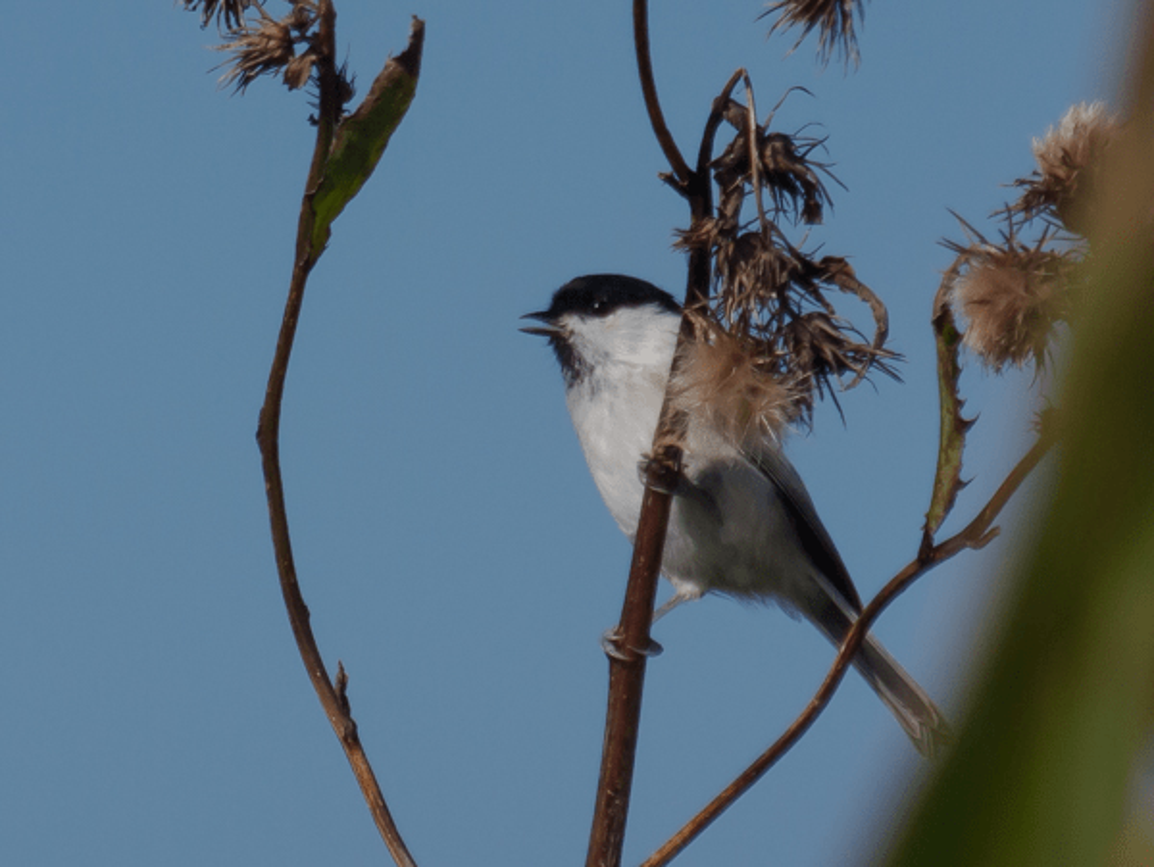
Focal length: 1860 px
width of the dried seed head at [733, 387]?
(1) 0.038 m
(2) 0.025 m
2
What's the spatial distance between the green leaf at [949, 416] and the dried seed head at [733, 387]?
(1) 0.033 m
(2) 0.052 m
2
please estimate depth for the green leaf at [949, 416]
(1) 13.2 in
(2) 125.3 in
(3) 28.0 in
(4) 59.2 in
1
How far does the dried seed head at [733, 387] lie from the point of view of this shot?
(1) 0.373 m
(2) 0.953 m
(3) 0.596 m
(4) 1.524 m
1
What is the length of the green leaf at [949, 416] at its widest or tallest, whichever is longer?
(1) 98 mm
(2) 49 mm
2
